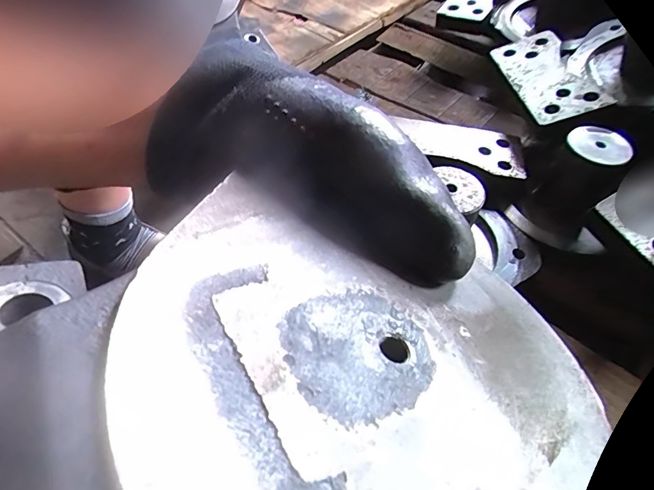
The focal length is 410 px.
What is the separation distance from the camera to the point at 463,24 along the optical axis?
47.4cm

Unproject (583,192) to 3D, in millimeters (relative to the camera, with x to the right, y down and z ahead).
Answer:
(200, -41, 320)

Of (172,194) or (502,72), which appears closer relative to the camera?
(172,194)

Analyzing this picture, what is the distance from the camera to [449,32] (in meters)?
0.526

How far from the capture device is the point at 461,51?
0.537 m

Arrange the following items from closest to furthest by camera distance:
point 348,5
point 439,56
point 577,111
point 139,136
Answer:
point 139,136, point 577,111, point 439,56, point 348,5

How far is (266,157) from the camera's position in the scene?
0.491 ft

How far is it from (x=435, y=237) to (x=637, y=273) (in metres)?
0.246

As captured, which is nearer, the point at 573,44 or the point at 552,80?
the point at 552,80

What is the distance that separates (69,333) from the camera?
8.9cm

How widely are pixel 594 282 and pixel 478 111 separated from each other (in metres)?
0.238

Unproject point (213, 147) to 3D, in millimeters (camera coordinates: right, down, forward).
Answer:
(-43, -38, 157)

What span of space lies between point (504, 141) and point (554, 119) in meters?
0.042

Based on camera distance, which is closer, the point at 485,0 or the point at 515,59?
the point at 515,59

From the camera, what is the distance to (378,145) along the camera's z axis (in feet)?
0.439

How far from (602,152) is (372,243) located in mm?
268

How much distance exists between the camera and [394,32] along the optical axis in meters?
0.582

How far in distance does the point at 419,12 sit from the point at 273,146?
0.592m

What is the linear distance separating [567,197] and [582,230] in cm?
2.9

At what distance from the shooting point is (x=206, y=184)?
168mm

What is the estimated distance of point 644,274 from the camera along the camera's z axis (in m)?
0.288

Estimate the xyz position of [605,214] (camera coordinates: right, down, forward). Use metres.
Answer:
(0.217, -0.024, 0.320)

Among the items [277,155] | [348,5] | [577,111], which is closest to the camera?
[277,155]
